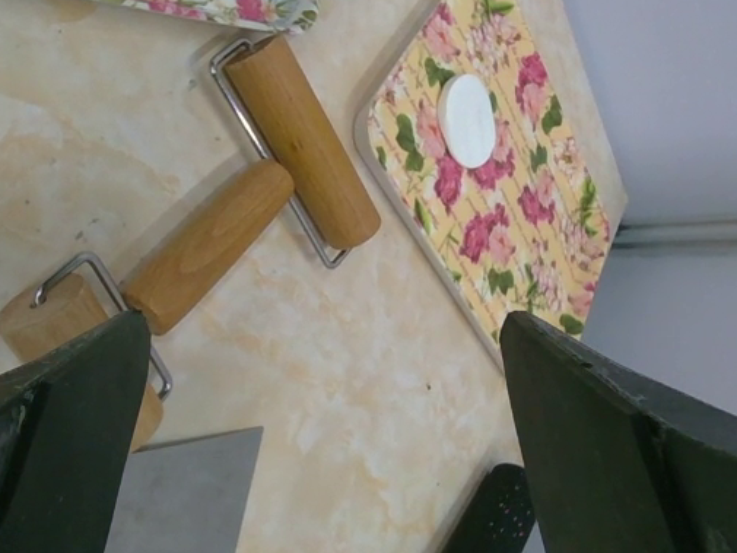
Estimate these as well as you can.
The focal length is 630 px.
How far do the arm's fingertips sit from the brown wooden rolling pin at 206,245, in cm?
Around 11.3 centimetres, I'd say.
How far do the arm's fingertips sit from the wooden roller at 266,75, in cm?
Around 16.0 centimetres, I'd say.
